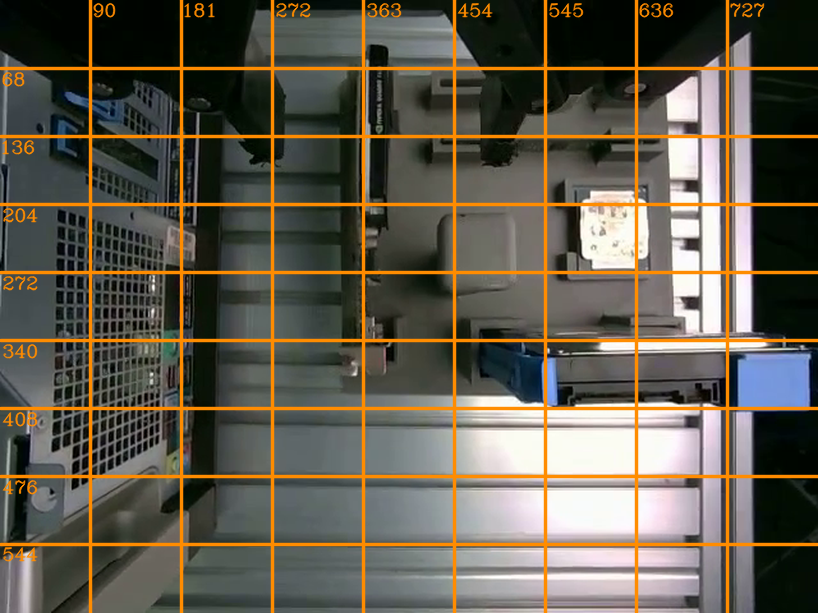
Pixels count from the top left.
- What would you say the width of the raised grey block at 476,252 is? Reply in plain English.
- About 1.1 inches across.
